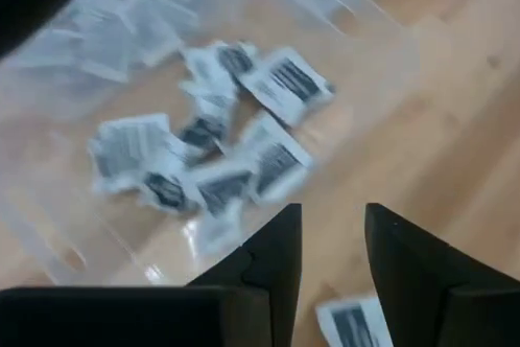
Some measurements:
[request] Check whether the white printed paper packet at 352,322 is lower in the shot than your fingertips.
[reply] yes
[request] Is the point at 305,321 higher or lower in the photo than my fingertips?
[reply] lower
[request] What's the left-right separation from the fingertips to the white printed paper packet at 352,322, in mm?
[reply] right: 18
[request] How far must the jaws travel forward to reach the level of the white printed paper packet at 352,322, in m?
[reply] 0.061
